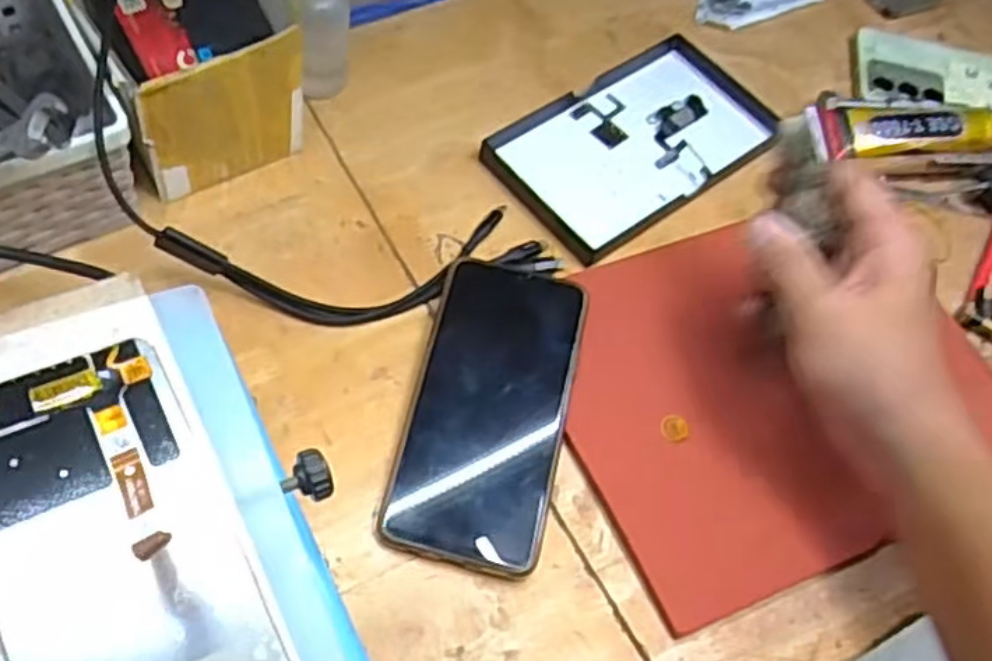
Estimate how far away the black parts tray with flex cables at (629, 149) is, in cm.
54.7
